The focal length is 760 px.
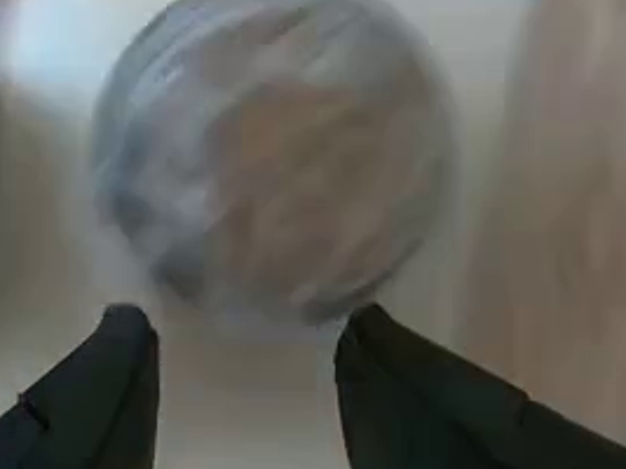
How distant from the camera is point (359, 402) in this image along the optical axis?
9.6 cm

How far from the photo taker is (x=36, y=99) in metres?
0.137

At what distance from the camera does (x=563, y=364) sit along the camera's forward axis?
0.533 feet

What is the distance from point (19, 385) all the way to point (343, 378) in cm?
7.1

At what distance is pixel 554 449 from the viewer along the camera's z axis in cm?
6.9

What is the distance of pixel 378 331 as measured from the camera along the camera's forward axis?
0.319 feet

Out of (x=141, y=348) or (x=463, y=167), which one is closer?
(x=141, y=348)

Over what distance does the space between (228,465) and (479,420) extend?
0.087m

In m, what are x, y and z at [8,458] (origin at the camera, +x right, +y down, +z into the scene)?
(-0.025, 0.019, 0.060)

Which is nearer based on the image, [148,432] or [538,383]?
[148,432]

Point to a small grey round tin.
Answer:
[273, 177]

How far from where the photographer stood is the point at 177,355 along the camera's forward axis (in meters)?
0.146

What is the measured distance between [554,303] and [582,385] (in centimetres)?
1.7

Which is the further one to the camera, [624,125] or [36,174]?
[624,125]

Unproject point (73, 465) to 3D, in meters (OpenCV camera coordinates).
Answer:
(-0.020, 0.019, 0.060)

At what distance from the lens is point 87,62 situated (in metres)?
0.139

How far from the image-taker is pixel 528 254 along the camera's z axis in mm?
160

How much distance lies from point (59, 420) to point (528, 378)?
114mm
